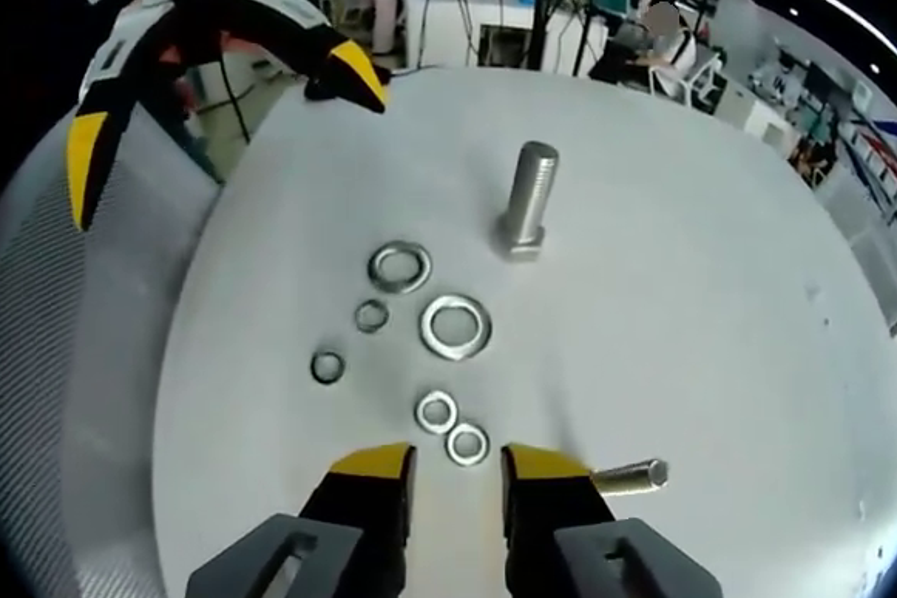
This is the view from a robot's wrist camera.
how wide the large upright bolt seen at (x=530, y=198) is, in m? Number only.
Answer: 0.019
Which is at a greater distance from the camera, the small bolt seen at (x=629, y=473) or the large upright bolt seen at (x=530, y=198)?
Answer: large upright bolt
